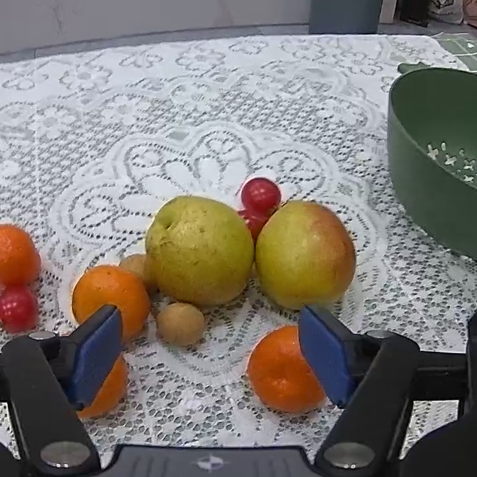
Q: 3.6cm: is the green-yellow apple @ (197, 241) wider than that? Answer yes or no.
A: yes
